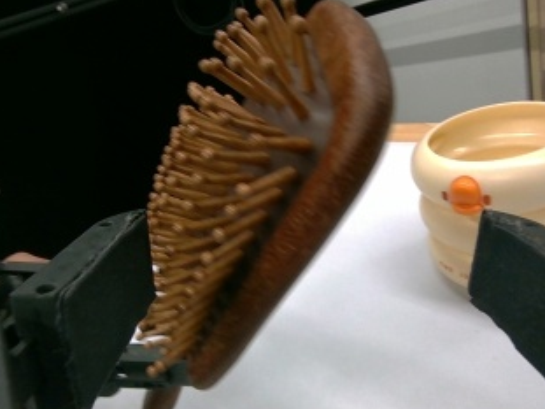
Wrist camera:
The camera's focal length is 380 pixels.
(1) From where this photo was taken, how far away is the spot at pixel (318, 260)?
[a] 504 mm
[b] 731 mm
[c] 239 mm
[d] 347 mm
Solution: d
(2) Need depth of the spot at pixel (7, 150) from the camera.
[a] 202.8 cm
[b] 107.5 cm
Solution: b
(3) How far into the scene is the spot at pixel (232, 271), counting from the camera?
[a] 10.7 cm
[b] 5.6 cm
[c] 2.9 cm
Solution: a
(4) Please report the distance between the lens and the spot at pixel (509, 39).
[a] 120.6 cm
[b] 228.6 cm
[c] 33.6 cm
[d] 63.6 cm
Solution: a
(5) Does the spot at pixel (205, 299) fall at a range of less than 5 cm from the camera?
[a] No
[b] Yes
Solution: a
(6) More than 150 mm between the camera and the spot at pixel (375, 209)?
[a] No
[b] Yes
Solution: b
